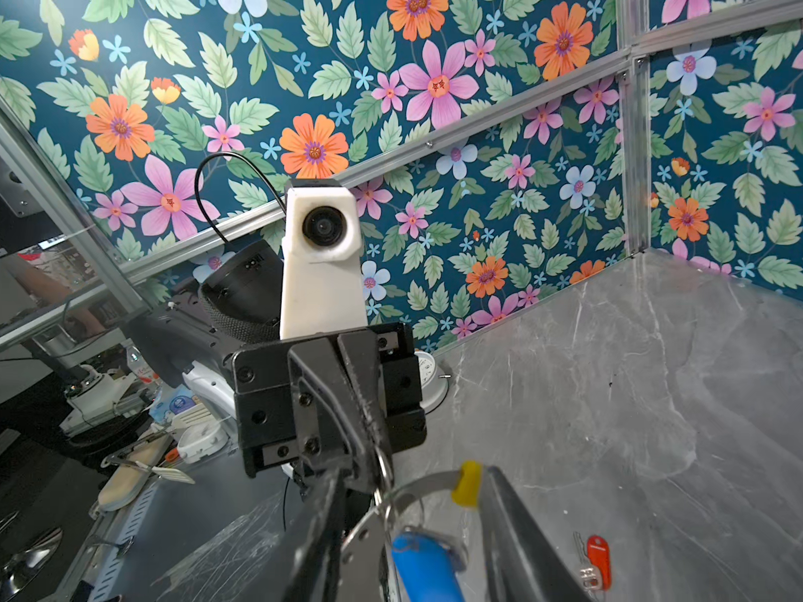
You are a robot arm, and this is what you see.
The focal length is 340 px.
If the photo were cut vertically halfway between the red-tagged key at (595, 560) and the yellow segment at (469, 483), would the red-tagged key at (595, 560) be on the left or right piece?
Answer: Right
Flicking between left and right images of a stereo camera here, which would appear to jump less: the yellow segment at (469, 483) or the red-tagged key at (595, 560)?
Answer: The red-tagged key
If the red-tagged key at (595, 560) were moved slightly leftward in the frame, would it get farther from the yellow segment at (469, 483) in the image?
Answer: No
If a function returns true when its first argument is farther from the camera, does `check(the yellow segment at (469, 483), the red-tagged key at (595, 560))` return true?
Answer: No
